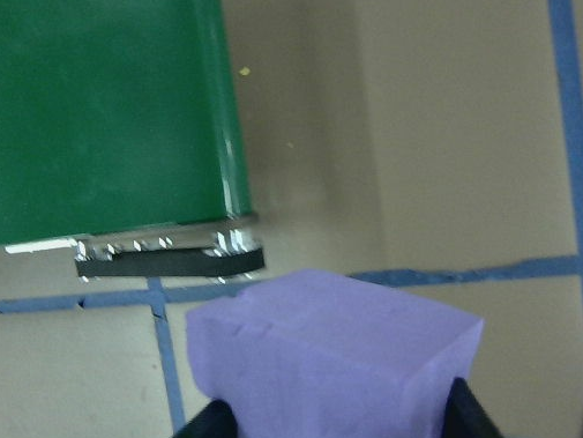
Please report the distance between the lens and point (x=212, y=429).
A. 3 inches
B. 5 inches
B.
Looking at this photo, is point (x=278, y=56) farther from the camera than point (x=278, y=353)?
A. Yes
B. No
A.
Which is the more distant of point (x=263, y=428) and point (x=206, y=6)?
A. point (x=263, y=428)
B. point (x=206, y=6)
B.
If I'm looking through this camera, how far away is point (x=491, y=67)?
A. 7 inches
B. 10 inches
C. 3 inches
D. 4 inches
B.
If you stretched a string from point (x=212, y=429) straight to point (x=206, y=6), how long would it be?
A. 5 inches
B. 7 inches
B.
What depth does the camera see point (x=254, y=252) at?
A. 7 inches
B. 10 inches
B.
